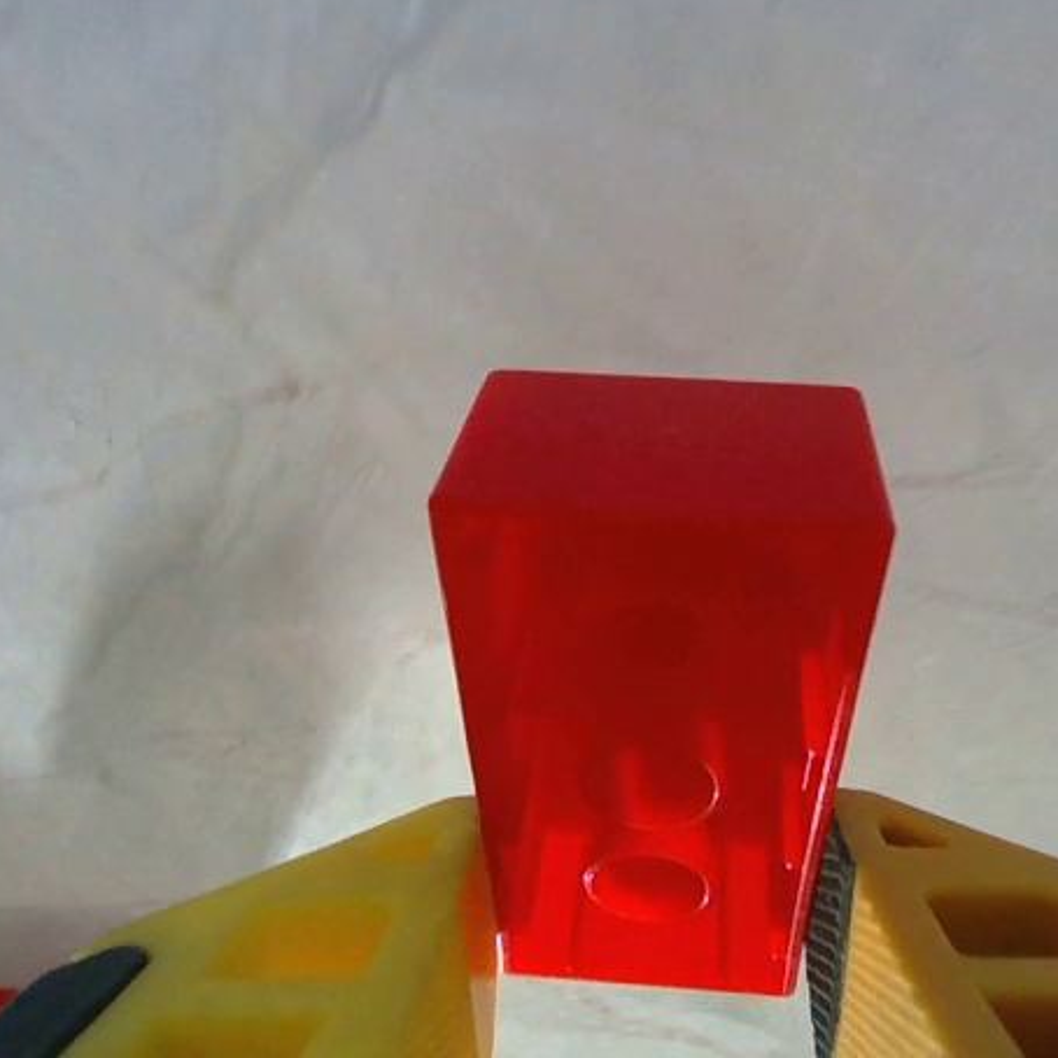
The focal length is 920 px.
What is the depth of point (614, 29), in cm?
11.7
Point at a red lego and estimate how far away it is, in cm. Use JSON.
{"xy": [665, 546], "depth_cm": 6.5}
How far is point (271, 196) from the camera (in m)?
0.13
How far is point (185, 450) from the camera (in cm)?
14.3
